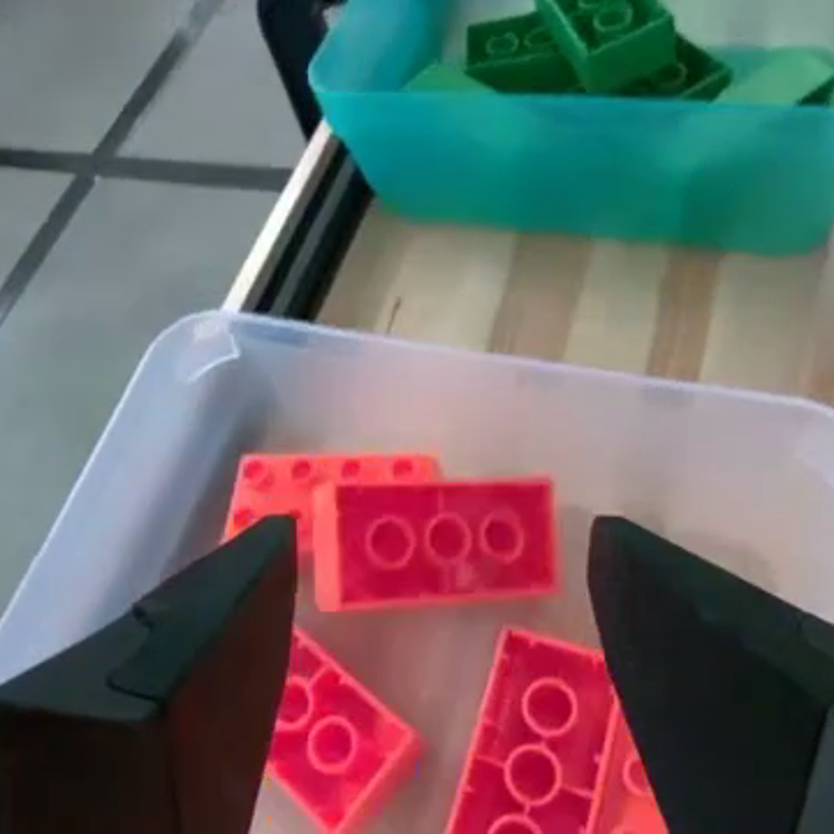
Does the red block at pixel <533, 763> lie closer than 21 cm to the tips of the claw? -> yes
lateral/vertical alignment correction for the green block at pixel <513, 59>
Give it in cm. -> right by 4.0 cm, up by 9.1 cm
By how much should the gripper move forward to bring its tips level with the green block at pixel <513, 59> (cm)? -> 23.8 cm
